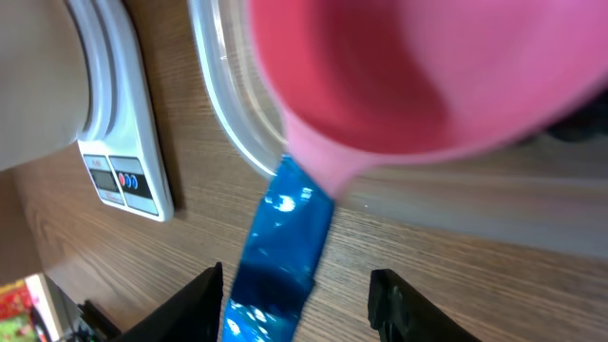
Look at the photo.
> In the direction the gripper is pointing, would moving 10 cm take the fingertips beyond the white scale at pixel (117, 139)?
No.
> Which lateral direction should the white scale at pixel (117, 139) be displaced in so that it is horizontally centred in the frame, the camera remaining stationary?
right
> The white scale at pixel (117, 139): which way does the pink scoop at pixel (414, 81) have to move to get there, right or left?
left
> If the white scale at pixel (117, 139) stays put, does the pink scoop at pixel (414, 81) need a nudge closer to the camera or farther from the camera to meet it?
farther
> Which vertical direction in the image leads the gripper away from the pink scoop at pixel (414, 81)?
down
